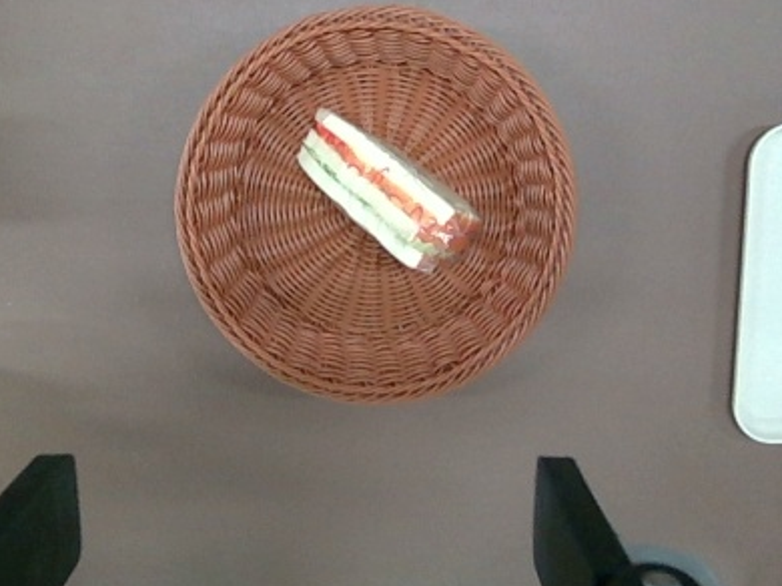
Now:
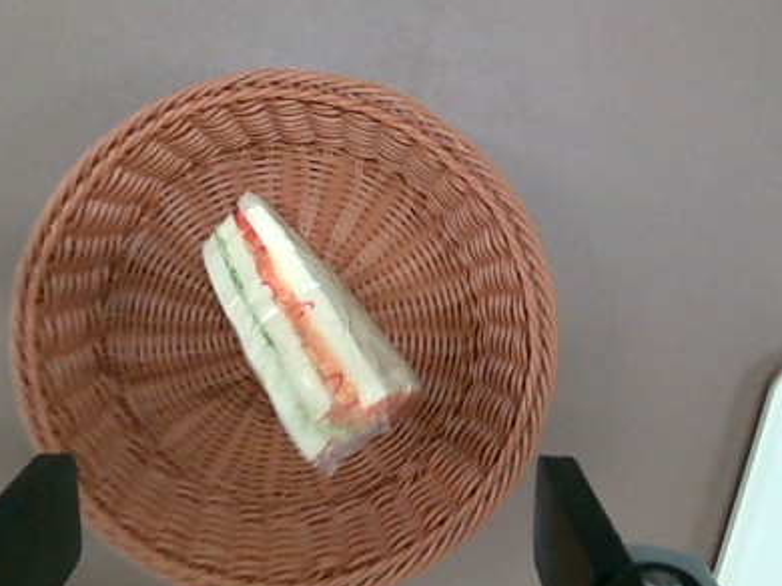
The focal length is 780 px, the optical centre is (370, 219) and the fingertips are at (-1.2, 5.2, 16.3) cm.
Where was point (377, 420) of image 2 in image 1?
[454, 234]
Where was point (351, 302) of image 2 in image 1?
[415, 167]
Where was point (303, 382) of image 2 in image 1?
[396, 219]
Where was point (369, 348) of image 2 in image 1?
[436, 189]
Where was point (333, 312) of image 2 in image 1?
[404, 169]
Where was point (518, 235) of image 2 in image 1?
[523, 88]
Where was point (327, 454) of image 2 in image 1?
[425, 262]
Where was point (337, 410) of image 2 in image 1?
[423, 231]
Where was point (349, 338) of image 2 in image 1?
[420, 183]
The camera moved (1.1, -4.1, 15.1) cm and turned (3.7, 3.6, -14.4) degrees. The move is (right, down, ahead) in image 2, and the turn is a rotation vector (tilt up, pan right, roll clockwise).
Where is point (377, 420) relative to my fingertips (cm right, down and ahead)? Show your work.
Match in image 1: (454, 234)
Lens distortion: small
Without the rotation = (454, 234) rotated by (-3.7, -3.6, 14.4) degrees = (393, 298)
Disparity in y = 298 - 420 = -122 px
Pixels from centre = 298 - 219 = 79 px
Depth = (focal length * move down - pixels from centre * move ahead) / disparity = (780 * (-4.1) - 79 * 15.1) / (-122) = (-3198 - 1192.9) / (-122) = -4390.9 / (-122) = 36.0 cm
Right of the camera = (x - centre x) * depth / focal length = (377 - 370) * 36.0 / 780 = 0.3 cm
Down from the camera = (y - centre y) * depth / focal length = (420 - 219) * 36.0 / 780 = 9.3 cm
From the fingertips = (right, down, depth) - fingertips = (0.3, 9.3, 36.0) - (-1.2, 5.2, 16.3) = (1.5, 4.1, 19.7) cm
Between the fingers? no
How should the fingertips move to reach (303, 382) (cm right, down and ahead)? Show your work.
Match in image 1: (396, 219)
Lens distortion: small
Without the rotation = (396, 219) rotated by (-3.7, -3.6, 14.4) degrees = (340, 269)
Disparity in y = 269 - 382 = -113 px
Pixels from centre = 269 - 219 = 50 px
Depth = (focal length * move down - pixels from centre * move ahead) / disparity = (780 * (-4.1) - 50 * 15.1) / (-113) = (-3198 - 755) / (-113) = -3953 / (-113) = 35.0 cm
Right of the camera = (x - centre x) * depth / focal length = (303 - 370) * 35.0 / 780 = -3.0 cm
Down from the camera = (y - centre y) * depth / focal length = (382 - 219) * 35.0 / 780 = 7.3 cm
From the fingertips = (right, down, depth) - fingertips = (-3.0, 7.3, 35.0) - (-1.2, 5.2, 16.3) = (-1.8, 2.1, 18.7) cm
Between the fingers? no
